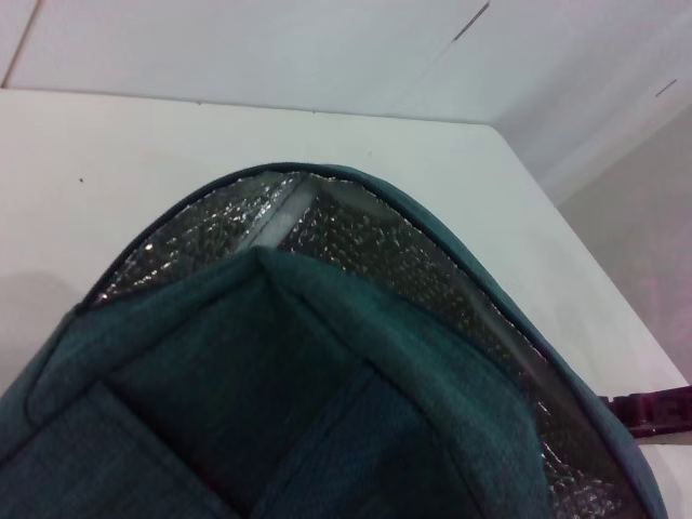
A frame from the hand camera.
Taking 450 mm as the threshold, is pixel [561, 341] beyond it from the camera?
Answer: Yes.
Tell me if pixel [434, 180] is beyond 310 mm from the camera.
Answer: Yes.
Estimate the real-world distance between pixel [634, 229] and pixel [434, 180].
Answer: Around 1012 mm.
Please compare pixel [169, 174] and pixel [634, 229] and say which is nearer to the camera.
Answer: Pixel [169, 174].
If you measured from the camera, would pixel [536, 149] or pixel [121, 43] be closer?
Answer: Pixel [121, 43].
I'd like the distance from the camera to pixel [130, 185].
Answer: Around 419 mm.
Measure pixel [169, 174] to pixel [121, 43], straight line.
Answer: Around 86 mm.
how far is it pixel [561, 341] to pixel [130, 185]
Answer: Around 470 mm.
